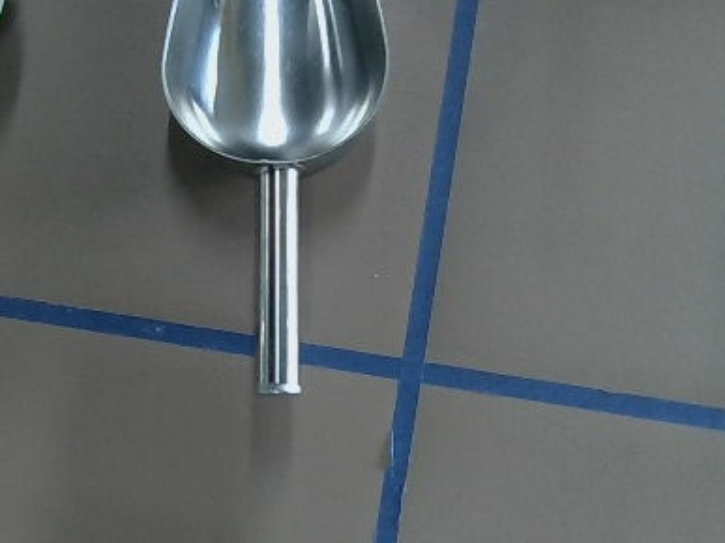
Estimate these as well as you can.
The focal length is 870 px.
The estimated depth of the spot at x=501, y=25 from the camera is 419mm.
In this image, the depth of the spot at x=270, y=354 is roughly 343mm.
The distance separating the spot at x=208, y=377 and the spot at x=278, y=156 is roughly 106mm.
The distance from the camera to the spot at x=278, y=156 is 381mm.
